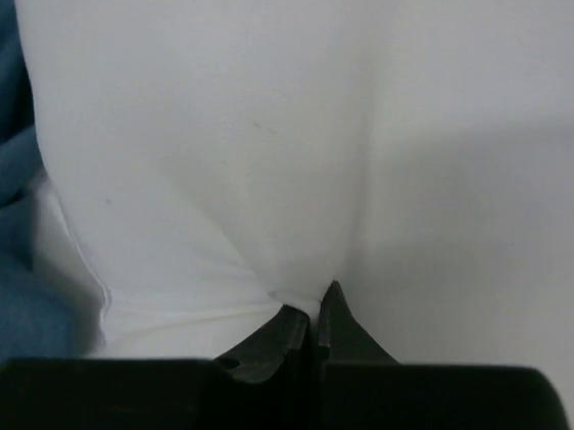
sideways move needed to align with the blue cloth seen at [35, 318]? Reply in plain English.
0.194 meters to the left to line up with the blue cloth.
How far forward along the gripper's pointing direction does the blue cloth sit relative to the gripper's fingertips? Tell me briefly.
0.046 meters ahead.
